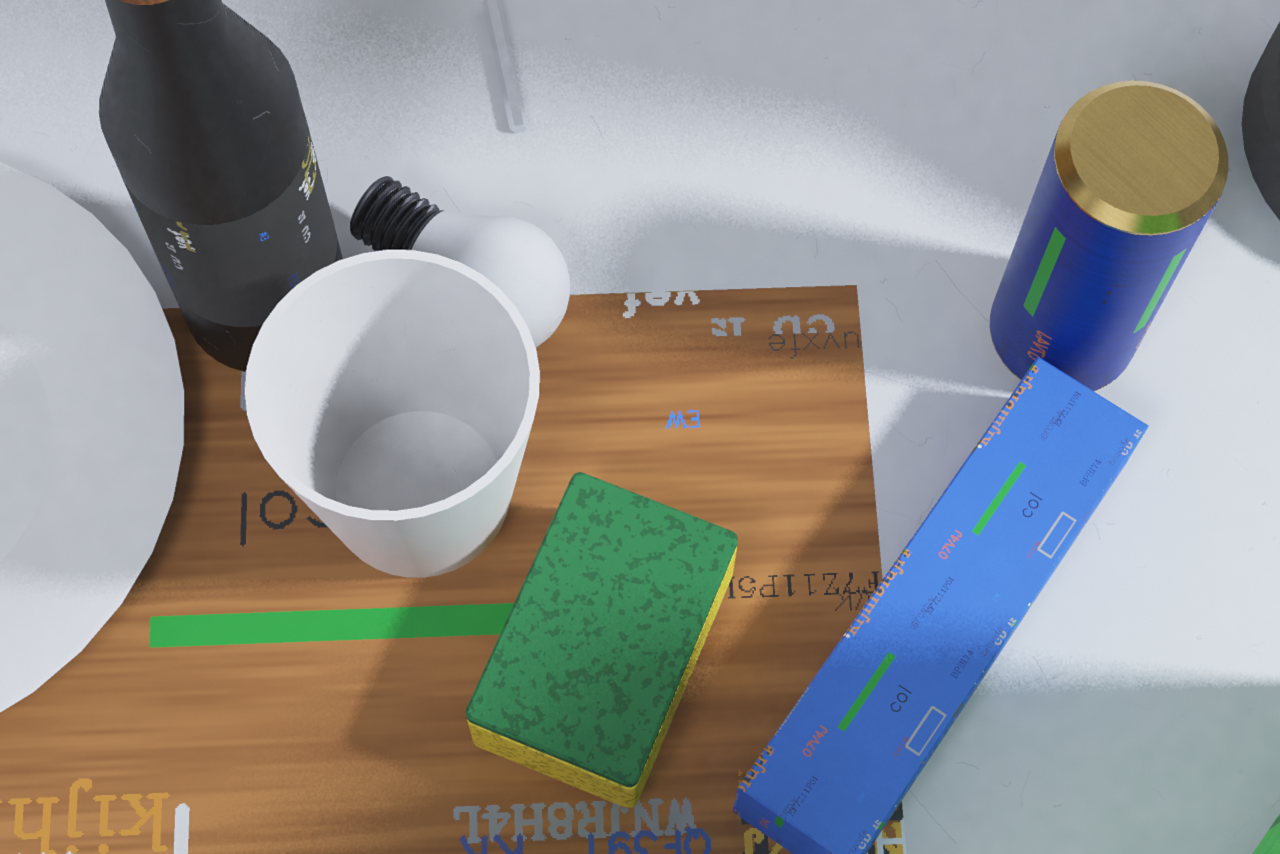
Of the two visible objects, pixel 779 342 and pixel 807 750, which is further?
pixel 779 342

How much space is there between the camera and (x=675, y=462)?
0.762m

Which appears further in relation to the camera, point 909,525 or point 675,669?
point 909,525

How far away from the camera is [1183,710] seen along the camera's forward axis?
73.1 centimetres

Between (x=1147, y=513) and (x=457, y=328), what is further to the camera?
(x=1147, y=513)

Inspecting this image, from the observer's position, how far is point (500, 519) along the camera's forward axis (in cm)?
73.3

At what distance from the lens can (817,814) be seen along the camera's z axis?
0.678 m

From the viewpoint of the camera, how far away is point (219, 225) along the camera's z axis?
0.668 metres

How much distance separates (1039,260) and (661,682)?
182 millimetres

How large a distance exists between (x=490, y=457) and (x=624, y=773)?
0.133 metres

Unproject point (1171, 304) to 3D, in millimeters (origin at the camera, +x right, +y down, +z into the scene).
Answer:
(193, -44, 787)

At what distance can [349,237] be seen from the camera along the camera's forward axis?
794mm

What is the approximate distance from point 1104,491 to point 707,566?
0.442 feet

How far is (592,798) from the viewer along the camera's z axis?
71.8 cm

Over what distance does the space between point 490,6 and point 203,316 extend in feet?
0.578

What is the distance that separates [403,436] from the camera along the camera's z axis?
761 mm

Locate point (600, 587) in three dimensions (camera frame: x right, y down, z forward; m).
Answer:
(-0.013, 0.052, 0.705)
